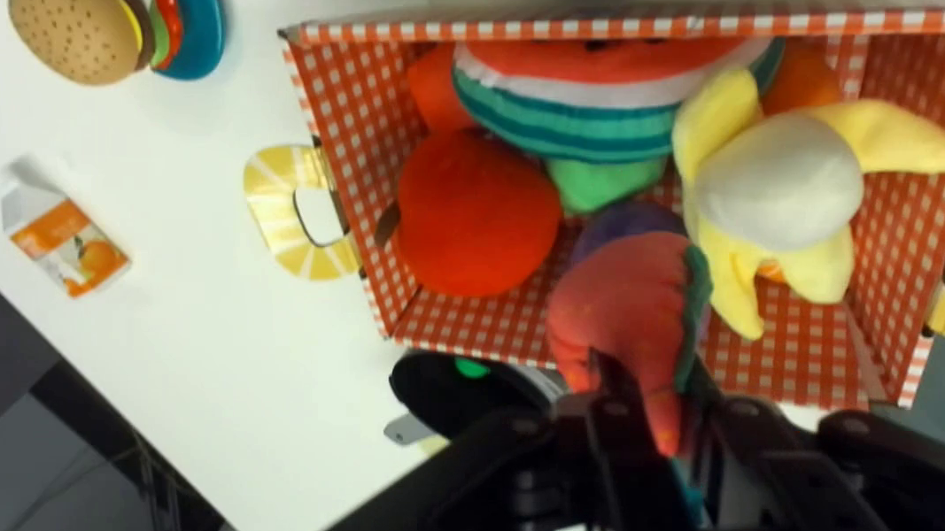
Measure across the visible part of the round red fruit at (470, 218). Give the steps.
Actual size ≈ 7.5 cm
Opposite edges: (398, 193), (551, 247)
Apparent size = √((551 − 398)² + (247 − 193)²) = 162 px
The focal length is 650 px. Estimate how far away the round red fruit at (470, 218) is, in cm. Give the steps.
Distance = focal length × actual size ÷ apparent size = 650 × 7.5 ÷ 162 = 30.1 cm
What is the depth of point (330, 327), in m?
0.559
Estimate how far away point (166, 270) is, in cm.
57.6
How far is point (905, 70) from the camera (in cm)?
25.6
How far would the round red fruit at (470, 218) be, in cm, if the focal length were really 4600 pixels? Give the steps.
Distance = focal length × actual size ÷ apparent size = 4600 × 7.5 ÷ 162 = 213.0 cm
